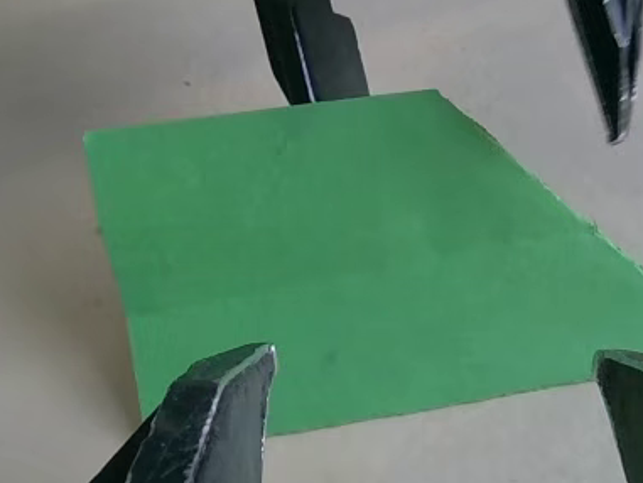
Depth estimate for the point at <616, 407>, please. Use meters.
0.095 meters

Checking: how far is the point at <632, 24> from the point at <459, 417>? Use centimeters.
9.7 centimeters

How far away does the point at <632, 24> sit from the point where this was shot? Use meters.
0.135 meters

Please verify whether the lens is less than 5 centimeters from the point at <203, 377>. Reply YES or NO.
NO

